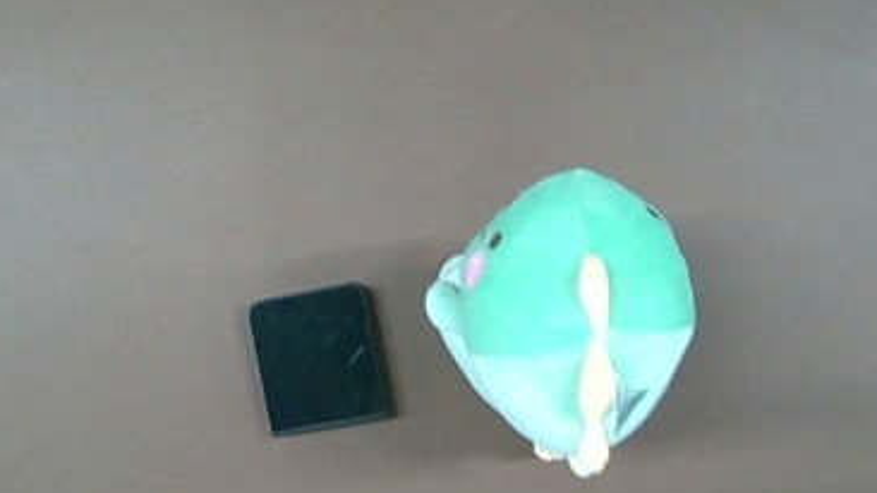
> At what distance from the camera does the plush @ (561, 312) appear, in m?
~0.382m
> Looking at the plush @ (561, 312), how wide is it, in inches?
~4.3in
